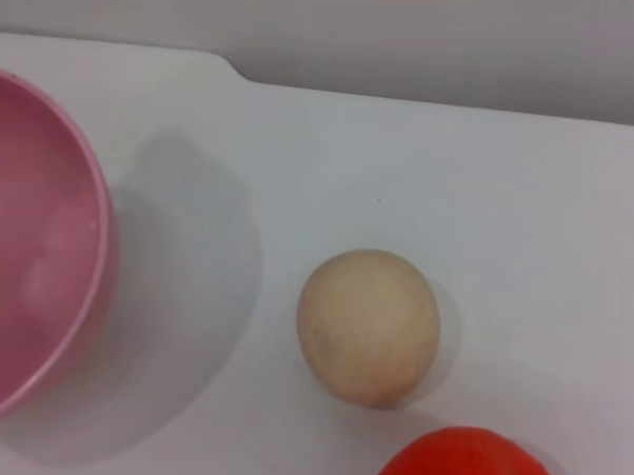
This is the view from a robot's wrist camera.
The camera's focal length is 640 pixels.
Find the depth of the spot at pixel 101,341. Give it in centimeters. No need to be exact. 30
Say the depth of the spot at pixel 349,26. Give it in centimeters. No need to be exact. 37
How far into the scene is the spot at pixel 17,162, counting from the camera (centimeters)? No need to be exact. 28
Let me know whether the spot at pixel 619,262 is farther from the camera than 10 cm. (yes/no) Yes
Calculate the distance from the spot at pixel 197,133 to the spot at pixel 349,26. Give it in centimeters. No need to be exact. 11
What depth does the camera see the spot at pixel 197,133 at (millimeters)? 384
